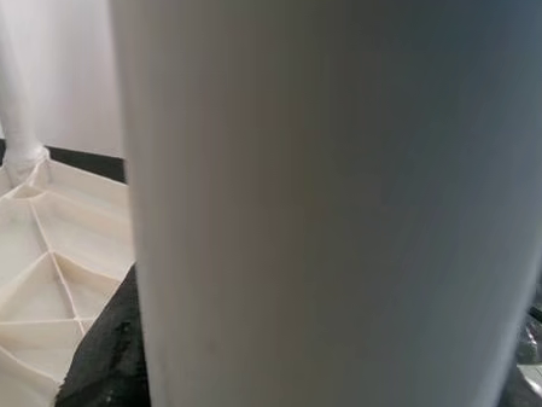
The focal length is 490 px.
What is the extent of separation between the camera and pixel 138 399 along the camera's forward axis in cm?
6.5

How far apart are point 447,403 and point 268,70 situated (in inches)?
1.89

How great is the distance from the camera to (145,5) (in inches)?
2.07

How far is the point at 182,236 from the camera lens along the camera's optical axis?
58mm

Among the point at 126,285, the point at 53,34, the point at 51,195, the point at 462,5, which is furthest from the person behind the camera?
the point at 53,34

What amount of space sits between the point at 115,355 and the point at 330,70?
0.048 m

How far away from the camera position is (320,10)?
1.75 inches

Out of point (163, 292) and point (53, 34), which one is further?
point (53, 34)

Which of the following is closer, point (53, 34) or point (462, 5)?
point (462, 5)

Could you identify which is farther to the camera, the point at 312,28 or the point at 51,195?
the point at 51,195

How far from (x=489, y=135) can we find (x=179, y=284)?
0.126 ft

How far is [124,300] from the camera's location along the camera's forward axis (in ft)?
0.249

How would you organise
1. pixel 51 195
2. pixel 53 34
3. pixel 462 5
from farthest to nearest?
pixel 53 34 → pixel 51 195 → pixel 462 5

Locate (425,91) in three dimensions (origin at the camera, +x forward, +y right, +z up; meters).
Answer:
(0.047, 0.014, 0.011)

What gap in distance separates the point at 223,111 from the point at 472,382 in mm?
48

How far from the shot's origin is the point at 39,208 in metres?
0.478

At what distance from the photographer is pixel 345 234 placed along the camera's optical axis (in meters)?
0.052

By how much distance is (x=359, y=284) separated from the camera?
54 mm

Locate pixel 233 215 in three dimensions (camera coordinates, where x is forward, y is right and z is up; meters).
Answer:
(0.054, -0.004, -0.001)

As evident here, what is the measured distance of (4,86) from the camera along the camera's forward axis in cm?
43.8

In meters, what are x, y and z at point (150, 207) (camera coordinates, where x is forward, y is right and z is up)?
(0.062, -0.015, 0.000)

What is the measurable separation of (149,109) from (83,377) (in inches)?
1.47
